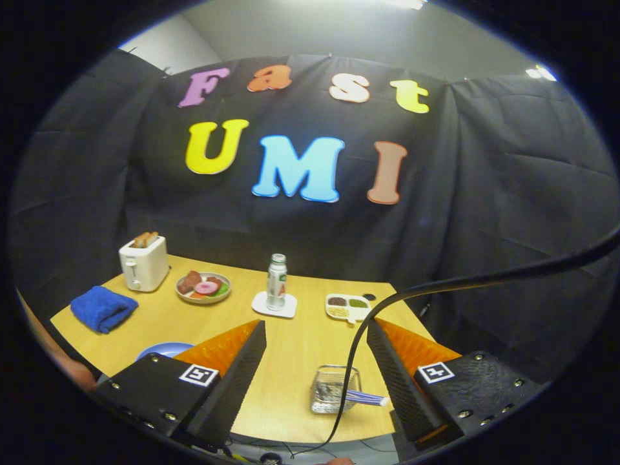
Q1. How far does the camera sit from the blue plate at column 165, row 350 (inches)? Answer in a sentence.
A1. The depth of the blue plate at column 165, row 350 is 11.9 inches.

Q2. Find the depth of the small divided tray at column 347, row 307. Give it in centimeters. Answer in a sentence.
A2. From where the picture was taken, the small divided tray at column 347, row 307 is about 63.7 centimeters away.

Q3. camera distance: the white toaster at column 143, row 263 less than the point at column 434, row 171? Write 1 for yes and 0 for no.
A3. 1

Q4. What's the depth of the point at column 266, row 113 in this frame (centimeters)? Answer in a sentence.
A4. From the viewpoint of this photo, the point at column 266, row 113 is 71.5 centimeters away.

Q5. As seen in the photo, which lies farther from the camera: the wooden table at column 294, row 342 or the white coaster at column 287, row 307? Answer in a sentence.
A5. Depth comparison of the wooden table at column 294, row 342 and the white coaster at column 287, row 307: the farther is the white coaster.

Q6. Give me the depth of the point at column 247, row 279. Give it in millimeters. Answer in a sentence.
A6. The distance from the camera to the point at column 247, row 279 is 776 millimeters.

